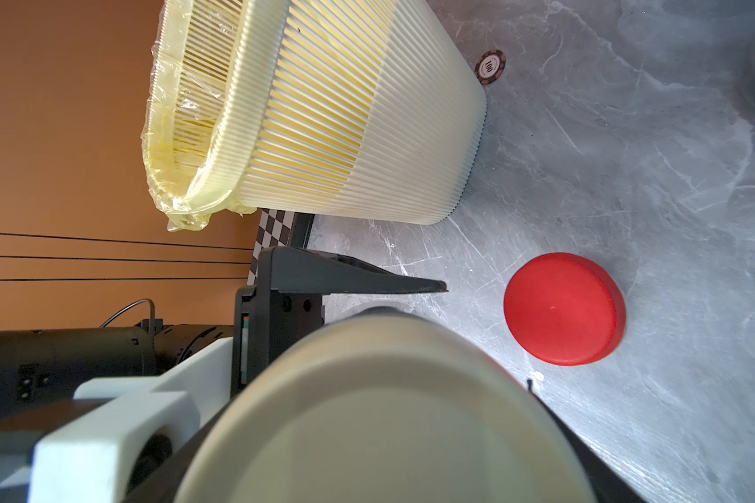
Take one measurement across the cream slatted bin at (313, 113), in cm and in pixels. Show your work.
True span ≈ 37.9 cm
Opposite edges: (146, 108), (485, 108)
Apparent span = 485 - 146 = 339 px
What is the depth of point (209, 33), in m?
0.323
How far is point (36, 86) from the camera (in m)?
0.472
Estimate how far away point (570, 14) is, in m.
0.324
